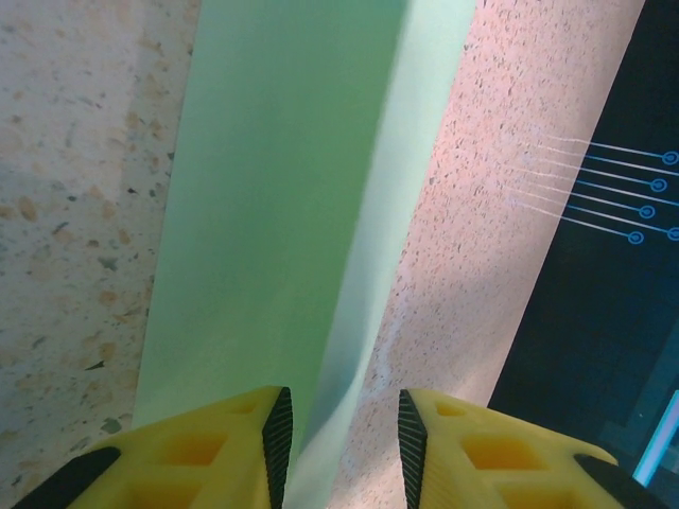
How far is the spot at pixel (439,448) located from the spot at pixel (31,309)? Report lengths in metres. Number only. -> 0.067
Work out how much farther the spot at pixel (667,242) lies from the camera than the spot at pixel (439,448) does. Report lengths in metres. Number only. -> 0.469
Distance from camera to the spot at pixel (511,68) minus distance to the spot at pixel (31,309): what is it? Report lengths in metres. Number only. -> 0.137
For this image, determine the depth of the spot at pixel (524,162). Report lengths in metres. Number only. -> 0.286
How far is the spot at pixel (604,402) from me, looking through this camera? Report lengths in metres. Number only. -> 0.577
